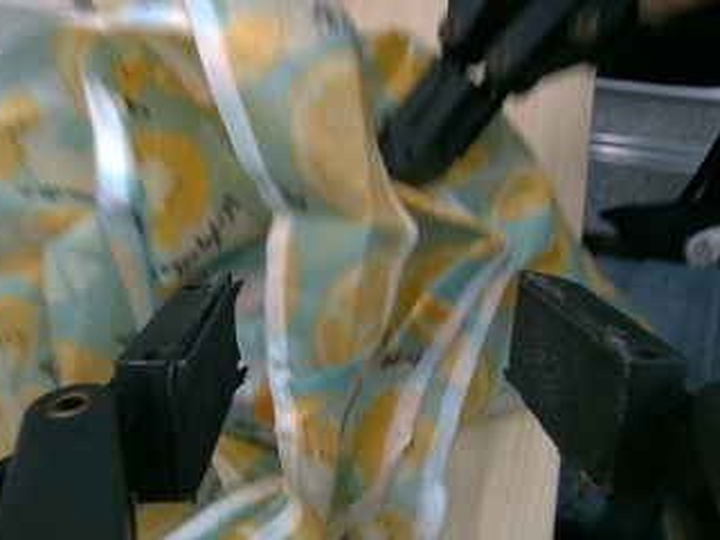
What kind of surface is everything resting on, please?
A light wood-look tabletop

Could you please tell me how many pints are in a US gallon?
Eight pints

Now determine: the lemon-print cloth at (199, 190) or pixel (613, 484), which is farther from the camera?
lemon-print cloth at (199, 190)

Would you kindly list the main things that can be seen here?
A crumpled fruit-print material, black gripper parts and a light wood-look surface are in view.

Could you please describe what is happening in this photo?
A crumpled, fruit-patterned piece of material in pale green and yellow, with light trim, is spread out in front of the camera. Black gripper jaws frame the view from the left and right, and another dark mechanical gripper reaches in from the top right, touching or nearly touching the material.

